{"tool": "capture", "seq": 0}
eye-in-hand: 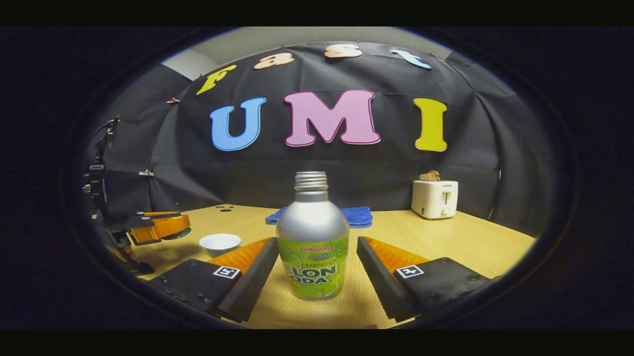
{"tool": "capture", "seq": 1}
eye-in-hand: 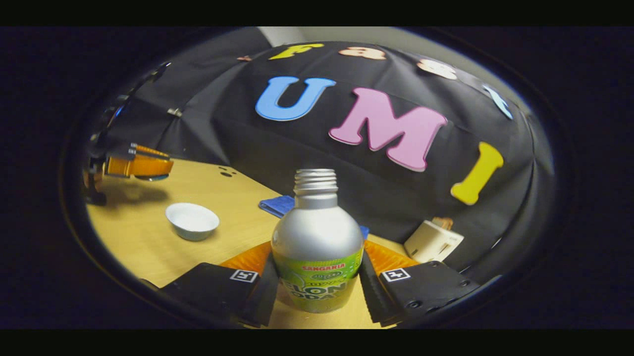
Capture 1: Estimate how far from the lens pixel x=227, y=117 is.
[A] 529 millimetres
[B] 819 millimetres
A
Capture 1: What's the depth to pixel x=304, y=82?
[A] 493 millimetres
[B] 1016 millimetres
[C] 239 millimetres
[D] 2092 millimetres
A
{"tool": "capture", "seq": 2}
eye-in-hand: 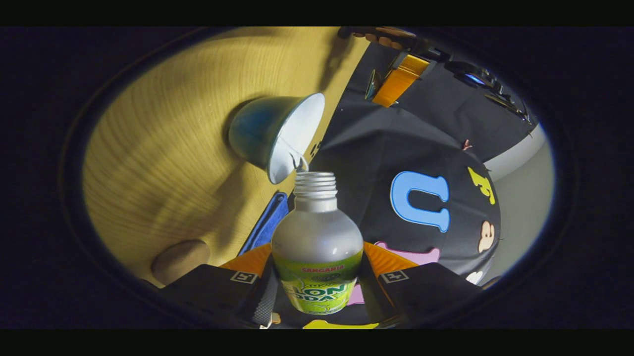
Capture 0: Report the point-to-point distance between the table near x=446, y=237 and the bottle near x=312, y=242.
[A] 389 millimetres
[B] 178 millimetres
A
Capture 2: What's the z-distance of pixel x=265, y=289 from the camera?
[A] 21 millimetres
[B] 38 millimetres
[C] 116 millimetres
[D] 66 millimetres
D
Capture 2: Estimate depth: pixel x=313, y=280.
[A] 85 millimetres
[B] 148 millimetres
A
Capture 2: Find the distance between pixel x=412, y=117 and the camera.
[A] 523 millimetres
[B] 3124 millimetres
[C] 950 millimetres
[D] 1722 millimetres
A
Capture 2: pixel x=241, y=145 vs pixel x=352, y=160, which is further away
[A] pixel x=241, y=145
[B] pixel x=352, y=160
B
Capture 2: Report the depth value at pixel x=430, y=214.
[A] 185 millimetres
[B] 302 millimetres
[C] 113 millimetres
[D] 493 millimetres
D
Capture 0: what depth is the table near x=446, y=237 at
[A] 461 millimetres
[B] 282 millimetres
B
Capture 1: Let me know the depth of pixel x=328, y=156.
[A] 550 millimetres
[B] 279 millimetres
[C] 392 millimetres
A
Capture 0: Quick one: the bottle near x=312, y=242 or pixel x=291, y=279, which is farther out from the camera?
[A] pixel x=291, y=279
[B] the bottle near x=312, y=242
A
